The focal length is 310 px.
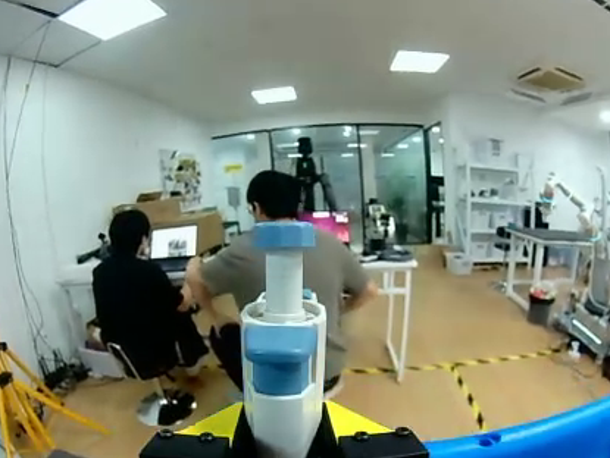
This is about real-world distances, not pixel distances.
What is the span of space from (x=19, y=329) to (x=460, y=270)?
15.234 ft

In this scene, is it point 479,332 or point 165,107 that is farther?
point 165,107

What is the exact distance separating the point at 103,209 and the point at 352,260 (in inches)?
101.49

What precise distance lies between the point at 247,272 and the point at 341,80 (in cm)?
362.2

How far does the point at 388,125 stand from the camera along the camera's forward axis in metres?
5.442

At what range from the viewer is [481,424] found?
1.180 metres

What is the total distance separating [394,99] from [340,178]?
1.796 m

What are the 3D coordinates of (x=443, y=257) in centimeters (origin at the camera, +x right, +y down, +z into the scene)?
(213.7, 36.9, 449.7)

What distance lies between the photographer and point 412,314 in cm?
262.2

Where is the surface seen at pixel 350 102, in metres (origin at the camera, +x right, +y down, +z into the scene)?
(0.788, -2.195, 5.003)

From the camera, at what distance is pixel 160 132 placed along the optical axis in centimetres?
379.8

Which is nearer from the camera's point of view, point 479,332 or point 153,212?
point 479,332

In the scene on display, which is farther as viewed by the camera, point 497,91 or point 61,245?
point 497,91

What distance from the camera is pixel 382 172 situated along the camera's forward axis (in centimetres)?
561.9

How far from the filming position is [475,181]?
4010 millimetres

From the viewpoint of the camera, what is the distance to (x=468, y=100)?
12.793 ft

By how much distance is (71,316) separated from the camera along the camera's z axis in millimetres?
1831

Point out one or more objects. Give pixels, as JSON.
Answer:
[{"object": "white-and-blue pipette", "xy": [281, 363]}]
